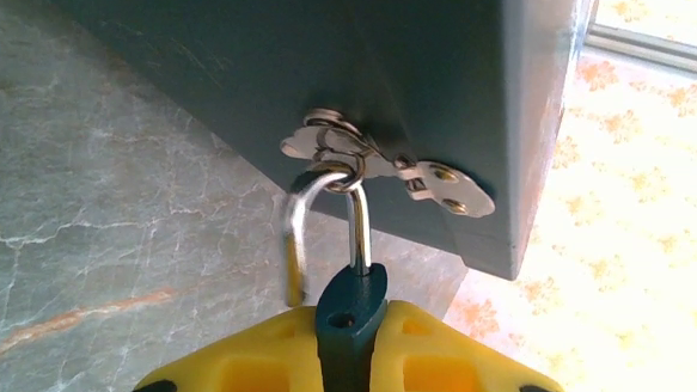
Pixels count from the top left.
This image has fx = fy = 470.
Which of the tiny teal padlock @ 352,302 or the tin @ 261,25 is nearest the gripper's fingertips? Tell me briefly.

That's the tiny teal padlock.

